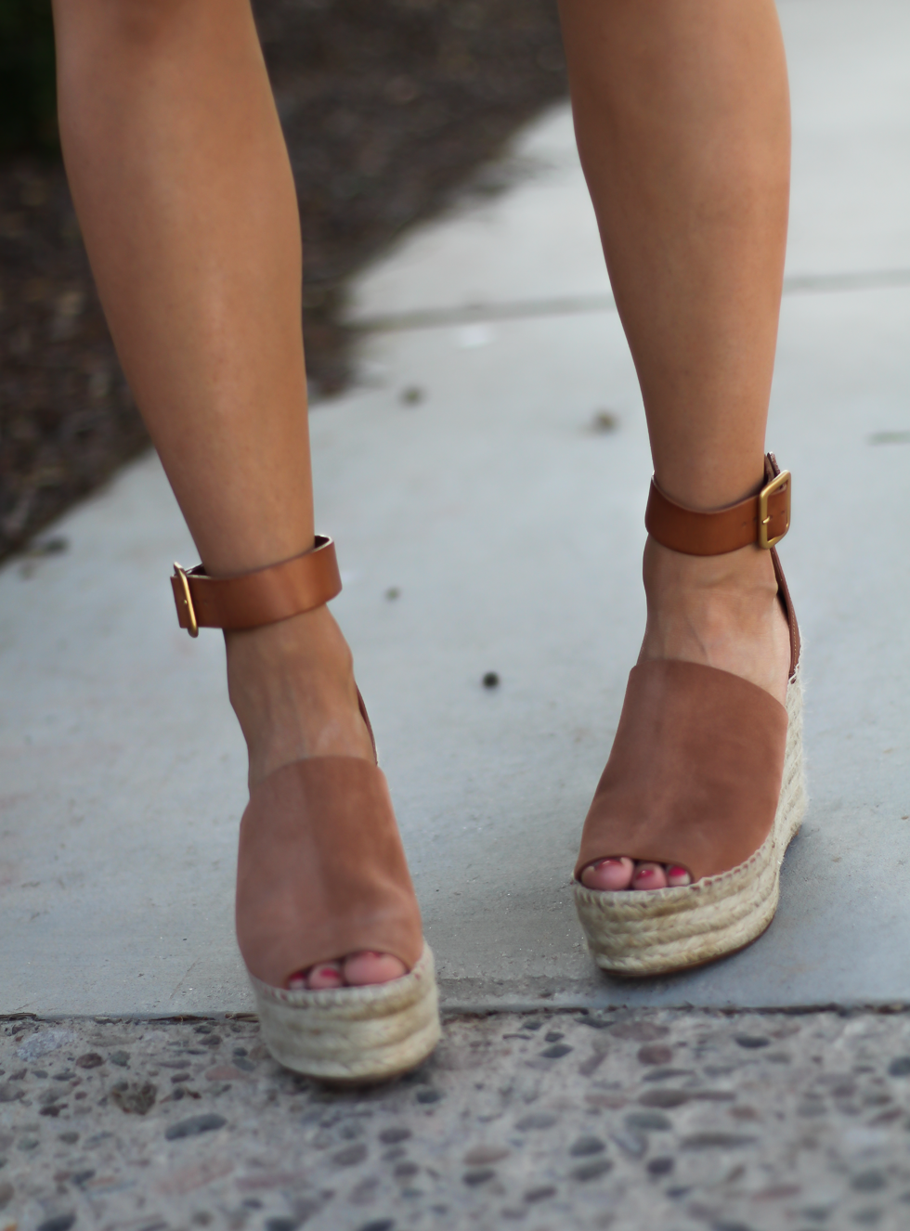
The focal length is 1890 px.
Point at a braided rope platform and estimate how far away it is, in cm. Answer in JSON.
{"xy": [703, 901], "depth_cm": 90.9}
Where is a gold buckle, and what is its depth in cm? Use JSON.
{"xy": [763, 509], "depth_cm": 97.5}
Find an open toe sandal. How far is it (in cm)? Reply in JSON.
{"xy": [319, 868], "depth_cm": 90.0}
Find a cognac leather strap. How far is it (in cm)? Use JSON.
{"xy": [256, 591], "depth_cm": 92.7}
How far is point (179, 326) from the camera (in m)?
0.92
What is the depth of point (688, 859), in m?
0.91
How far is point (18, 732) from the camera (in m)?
1.28
